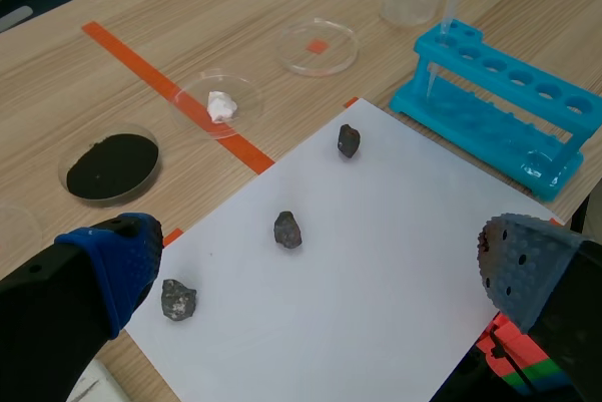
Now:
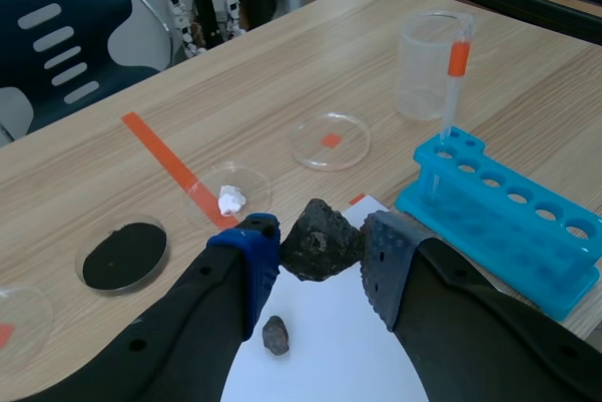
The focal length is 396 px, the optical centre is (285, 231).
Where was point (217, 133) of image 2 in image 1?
[195, 42]
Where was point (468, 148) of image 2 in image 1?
[467, 38]
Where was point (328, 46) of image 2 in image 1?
out of view
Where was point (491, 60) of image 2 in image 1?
out of view
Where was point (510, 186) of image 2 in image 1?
[511, 71]
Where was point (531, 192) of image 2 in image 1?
[531, 76]
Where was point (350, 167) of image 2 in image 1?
[339, 73]
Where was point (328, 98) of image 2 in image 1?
[308, 6]
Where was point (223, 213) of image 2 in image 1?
[214, 119]
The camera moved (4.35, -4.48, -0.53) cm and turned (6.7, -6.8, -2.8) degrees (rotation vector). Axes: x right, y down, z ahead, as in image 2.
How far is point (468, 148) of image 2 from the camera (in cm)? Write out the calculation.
In image 1: (467, 38)
Lens distortion: small
Without the rotation = (467, 38) rotated by (-6.7, 6.8, 2.8) degrees = (525, 92)
Disparity in x = 525 - 468 = 57 px
Pixels from centre = 525 - 285 = 240 px
Depth = (focal length · move right - pixels from centre · move ahead) / disparity = (396 · 4.35 - 240 · (-0.53)) / 57 = (1722.6 - (-127.2)) / 57 = 1849.8 / 57 = 32.5 cm
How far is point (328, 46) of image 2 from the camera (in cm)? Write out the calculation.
In image 1: out of view, so can't triangulate
Estimated depth ≈ 58.2 cm
